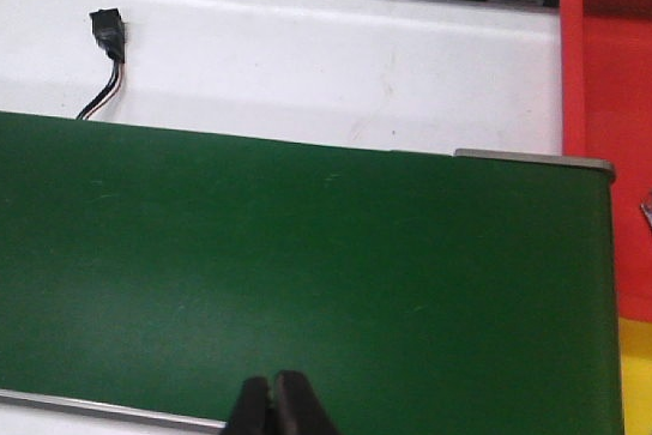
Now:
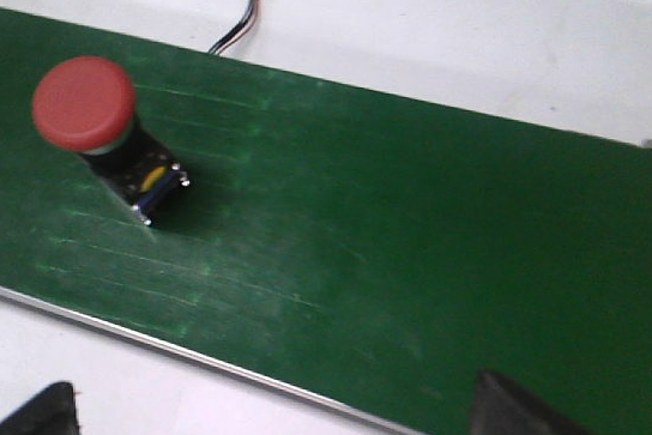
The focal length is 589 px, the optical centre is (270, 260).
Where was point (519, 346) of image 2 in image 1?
[374, 344]
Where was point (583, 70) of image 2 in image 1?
[415, 96]
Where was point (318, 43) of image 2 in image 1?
[181, 98]
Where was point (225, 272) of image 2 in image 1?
[103, 318]
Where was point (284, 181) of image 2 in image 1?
[151, 226]
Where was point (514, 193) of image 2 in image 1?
[355, 210]
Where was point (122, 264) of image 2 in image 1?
[2, 326]
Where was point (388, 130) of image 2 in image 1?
[240, 168]
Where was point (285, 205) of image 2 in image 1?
[154, 248]
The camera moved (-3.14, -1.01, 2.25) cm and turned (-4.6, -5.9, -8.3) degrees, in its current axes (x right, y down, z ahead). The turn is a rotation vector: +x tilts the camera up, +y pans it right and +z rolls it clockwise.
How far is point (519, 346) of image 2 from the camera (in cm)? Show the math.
Match in image 1: (374, 344)
Lens distortion: small
With the camera's turn undone = (374, 344) rotated by (4.6, 5.9, 8.3) degrees = (426, 316)
Parallax in x = 426 − 519 = -93 px
Pixels from centre = 426 − 270 = 156 px
Depth = (focal length × move right − pixels from centre × move ahead) ÷ parallax = (589 × (-3.14) − 156 × 2.25) ÷ (-93) = (-1849.46 − 351) ÷ (-93) = -2200.46 ÷ (-93) = 23.7 cm
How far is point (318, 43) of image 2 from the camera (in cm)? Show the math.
Match in image 1: (181, 98)
Lens distortion: small
With the camera's turn undone = (181, 98) rotated by (4.6, 5.9, 8.3) degrees = (269, 40)
Parallax in x = 269 − 318 = -49 px
Pixels from centre = 269 − 270 = -1 px
Depth = (focal length × move right − pixels from centre × move ahead) ÷ parallax = (589 × (-3.14) − (-1) × 2.25) ÷ (-49) = (-1849.46 − (-2.25)) ÷ (-49) = -1847.21 ÷ (-49) = 37.7 cm
